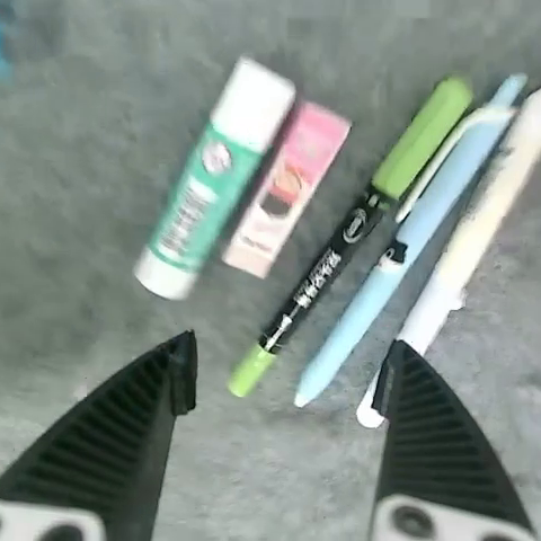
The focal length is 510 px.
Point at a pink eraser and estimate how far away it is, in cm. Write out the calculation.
Location: (286, 189)
Endpoints: (245, 270), (328, 109)
Apparent size = √((328 − 245)² + (270 − 109)²) = 181 px
Actual size ≈ 5.9 cm
Distance from the camera = focal length × actual size / apparent size = 510 × 5.9 / 181 = 16.6 cm
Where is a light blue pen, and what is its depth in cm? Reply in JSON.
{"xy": [417, 237], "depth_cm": 18.3}
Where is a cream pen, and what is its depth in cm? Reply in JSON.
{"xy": [473, 231], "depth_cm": 18.2}
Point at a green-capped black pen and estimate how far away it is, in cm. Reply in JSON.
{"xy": [355, 231], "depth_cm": 18.1}
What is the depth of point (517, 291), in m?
0.20
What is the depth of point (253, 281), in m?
0.19
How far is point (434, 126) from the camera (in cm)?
16.7
